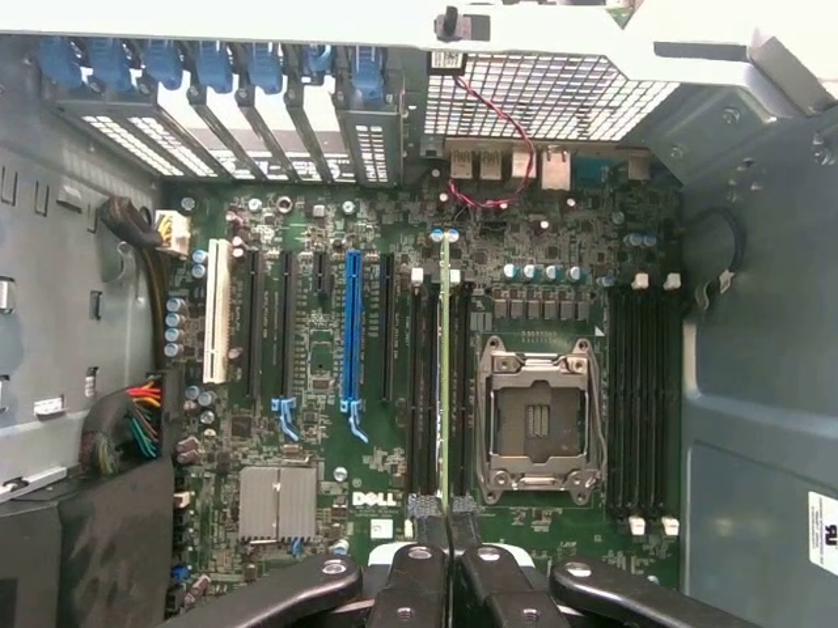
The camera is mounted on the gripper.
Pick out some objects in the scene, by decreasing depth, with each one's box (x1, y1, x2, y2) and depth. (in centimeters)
- green motherboard: [168, 171, 680, 597]; 31.9 cm
- black RAM slot: [380, 254, 395, 403]; 31.7 cm
- black RAM slot: [276, 251, 297, 398]; 31.7 cm
- black RAM slot: [446, 283, 474, 496]; 31.6 cm
- black RAM slot: [406, 290, 422, 493]; 31.6 cm
- black RAM slot: [422, 283, 440, 495]; 31.5 cm
- blue expansion slot: [340, 251, 368, 442]; 31.2 cm
- black RAM slot: [244, 251, 266, 399]; 31.2 cm
- white expansion slot: [203, 239, 232, 383]; 30.6 cm

